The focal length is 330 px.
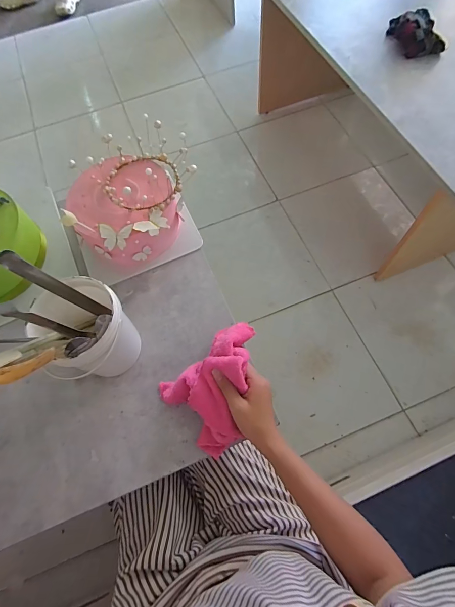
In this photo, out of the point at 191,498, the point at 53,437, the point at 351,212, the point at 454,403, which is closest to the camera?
the point at 53,437

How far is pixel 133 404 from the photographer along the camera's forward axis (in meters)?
0.500

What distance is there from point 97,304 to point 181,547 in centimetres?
37.1

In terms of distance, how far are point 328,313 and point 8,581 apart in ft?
3.493

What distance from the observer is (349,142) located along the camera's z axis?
4.216 feet

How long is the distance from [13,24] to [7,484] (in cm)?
244.1

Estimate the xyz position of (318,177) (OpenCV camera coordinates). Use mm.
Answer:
(365, -505, 1323)

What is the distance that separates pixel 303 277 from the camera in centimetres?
110.8

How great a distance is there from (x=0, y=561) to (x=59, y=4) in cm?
245.4

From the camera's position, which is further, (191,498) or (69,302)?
(191,498)

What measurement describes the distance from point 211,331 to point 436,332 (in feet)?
2.647

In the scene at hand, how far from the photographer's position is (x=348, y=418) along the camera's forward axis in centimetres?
92.1

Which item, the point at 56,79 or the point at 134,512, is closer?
the point at 134,512

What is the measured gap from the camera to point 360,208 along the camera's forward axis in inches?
49.10

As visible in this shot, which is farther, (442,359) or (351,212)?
(351,212)

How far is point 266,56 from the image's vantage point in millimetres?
1214

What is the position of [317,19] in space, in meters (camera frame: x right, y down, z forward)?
(0.235, -0.738, 0.860)

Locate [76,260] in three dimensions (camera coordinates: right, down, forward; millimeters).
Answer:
(-276, -79, 602)

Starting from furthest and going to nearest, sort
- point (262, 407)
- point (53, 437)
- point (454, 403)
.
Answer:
point (454, 403) → point (53, 437) → point (262, 407)

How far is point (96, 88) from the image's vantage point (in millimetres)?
1571

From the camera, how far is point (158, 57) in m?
1.586

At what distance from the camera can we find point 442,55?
781mm

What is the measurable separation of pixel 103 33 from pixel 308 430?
6.824 ft
